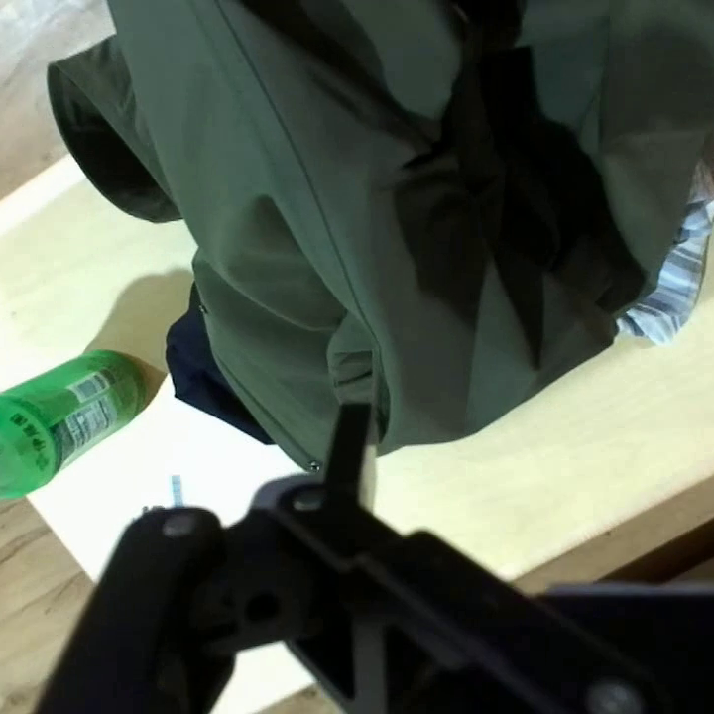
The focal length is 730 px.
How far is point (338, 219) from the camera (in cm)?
23.7
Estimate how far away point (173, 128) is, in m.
0.261
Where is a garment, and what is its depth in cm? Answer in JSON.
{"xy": [415, 247], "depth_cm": 29.5}
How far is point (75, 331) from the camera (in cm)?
60.2
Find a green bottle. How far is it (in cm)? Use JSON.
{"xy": [52, 427], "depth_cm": 46.8}
